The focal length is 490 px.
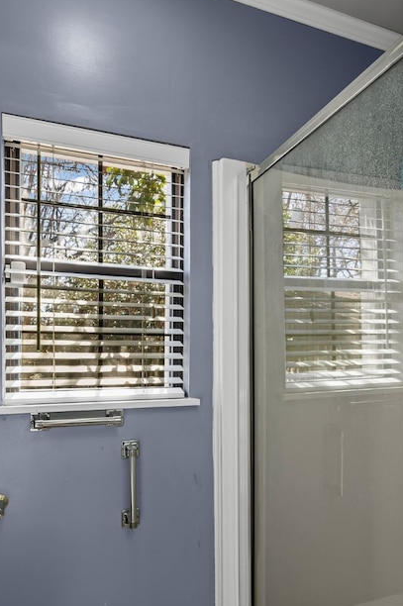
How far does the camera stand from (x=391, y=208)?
101 cm

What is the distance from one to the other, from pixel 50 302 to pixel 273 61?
1.27 metres

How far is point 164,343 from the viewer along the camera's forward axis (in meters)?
1.75

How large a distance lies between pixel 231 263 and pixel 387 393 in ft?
2.83

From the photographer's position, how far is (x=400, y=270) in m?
0.97

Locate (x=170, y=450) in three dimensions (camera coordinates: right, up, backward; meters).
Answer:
(-0.11, -0.52, -1.66)

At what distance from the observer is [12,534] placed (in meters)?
1.42

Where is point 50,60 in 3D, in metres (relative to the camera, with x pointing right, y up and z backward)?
(-0.48, 0.75, -1.61)

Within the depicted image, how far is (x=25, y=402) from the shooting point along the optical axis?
4.91 ft

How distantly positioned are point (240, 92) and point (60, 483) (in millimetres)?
1528

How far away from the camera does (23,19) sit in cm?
158

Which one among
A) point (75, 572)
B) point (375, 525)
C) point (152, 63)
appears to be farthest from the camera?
point (152, 63)

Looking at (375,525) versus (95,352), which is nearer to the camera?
(375,525)

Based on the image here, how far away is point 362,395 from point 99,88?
1287 millimetres

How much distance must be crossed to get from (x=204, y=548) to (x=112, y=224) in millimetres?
1190

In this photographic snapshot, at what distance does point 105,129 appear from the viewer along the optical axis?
167cm

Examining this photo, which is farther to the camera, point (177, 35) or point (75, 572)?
point (177, 35)

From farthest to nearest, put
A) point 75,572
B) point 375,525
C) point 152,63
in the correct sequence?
point 152,63, point 75,572, point 375,525

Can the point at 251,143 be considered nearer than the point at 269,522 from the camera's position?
No

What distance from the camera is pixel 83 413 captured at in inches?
60.4

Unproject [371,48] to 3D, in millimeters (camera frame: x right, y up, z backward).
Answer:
(730, 1083, -2204)

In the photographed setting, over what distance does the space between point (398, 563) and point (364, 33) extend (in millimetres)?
2070

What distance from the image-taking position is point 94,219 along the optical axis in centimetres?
168
